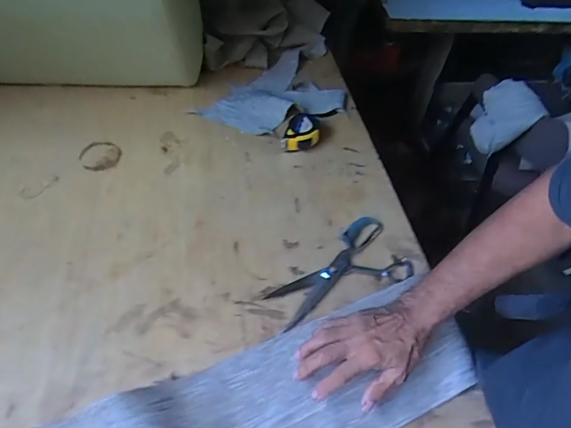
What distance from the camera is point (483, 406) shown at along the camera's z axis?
0.53 metres

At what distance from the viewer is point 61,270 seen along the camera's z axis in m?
0.61

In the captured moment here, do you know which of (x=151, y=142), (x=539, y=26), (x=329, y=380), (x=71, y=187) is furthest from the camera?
(x=539, y=26)

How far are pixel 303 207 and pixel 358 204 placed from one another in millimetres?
102

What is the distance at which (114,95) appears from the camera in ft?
2.82

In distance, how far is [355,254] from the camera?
0.65 m

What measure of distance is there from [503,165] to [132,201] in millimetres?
1067

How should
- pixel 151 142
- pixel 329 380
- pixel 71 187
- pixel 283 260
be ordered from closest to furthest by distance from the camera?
pixel 329 380 → pixel 283 260 → pixel 71 187 → pixel 151 142

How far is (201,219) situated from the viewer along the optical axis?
2.298 ft

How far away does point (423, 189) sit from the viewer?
6.194 feet

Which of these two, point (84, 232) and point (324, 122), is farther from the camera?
point (324, 122)

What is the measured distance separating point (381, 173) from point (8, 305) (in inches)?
25.47

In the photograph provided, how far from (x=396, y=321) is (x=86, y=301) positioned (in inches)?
17.00

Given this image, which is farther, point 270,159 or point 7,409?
point 270,159

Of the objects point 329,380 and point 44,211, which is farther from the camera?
point 44,211

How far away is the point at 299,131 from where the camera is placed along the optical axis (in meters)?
0.80

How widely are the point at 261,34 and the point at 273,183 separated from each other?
0.42 meters

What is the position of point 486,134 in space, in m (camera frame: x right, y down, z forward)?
(0.574, -0.225, 1.142)

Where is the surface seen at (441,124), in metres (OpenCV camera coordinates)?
(0.814, -0.470, 2.097)

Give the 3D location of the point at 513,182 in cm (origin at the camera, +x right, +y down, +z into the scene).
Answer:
(72.5, -10.1, 127.4)

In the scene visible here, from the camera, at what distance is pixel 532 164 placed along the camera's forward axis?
4.010 ft

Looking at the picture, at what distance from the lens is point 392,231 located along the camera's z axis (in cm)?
69.7

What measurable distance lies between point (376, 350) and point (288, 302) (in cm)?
16.1
